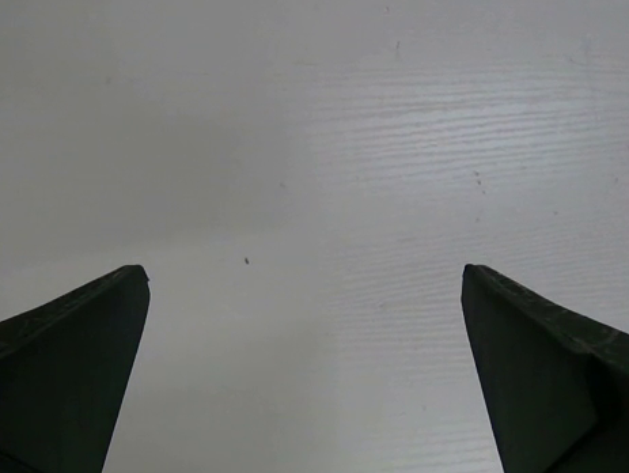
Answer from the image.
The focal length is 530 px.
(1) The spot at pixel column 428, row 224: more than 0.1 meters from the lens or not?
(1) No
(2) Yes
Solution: 2
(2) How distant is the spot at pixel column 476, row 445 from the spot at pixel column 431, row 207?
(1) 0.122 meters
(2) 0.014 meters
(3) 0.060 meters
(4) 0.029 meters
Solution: 1
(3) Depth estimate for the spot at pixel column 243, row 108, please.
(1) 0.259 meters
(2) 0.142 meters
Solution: 1
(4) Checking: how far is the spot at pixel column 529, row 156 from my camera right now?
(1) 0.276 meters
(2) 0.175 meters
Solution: 1
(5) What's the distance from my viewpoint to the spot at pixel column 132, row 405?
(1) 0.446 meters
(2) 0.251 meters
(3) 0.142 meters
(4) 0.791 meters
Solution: 2
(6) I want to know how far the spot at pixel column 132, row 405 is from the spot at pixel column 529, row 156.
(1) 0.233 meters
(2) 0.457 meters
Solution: 1
